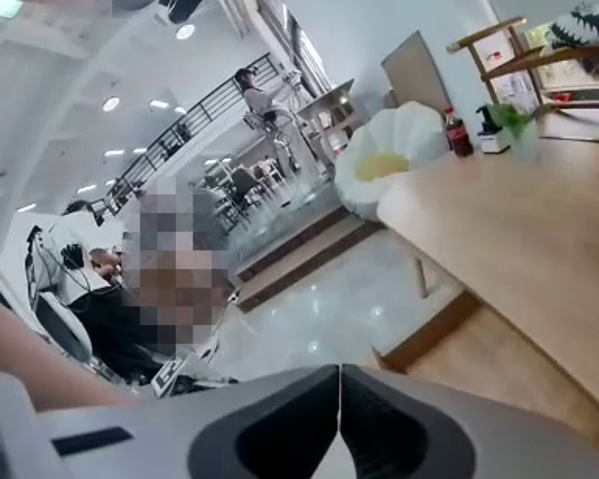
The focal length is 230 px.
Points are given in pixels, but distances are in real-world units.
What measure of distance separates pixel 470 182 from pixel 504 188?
0.355 feet

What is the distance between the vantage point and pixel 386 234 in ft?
4.784

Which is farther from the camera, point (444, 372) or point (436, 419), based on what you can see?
point (444, 372)

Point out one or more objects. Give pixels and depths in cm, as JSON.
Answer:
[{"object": "red label", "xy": [458, 134], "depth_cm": 56.7}]

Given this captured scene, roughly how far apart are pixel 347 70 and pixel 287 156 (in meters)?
1.156

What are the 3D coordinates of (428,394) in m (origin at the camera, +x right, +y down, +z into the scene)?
(0.043, 0.055, 0.064)

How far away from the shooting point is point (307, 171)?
104.28 inches

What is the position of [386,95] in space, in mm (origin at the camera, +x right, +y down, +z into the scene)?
(709, -1266, 1766)

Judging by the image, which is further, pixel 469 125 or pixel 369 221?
pixel 369 221

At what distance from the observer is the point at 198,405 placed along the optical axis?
0.225 feet

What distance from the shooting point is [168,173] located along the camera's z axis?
747.8cm

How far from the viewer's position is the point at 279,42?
5.040m

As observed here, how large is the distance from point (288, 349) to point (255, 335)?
1.256 feet

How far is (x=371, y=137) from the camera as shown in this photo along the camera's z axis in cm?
167.6

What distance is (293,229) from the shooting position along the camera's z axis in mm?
2085

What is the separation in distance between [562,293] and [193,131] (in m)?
8.622

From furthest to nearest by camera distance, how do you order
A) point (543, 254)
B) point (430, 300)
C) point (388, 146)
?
point (388, 146) → point (430, 300) → point (543, 254)

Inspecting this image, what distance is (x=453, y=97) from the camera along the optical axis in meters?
1.033
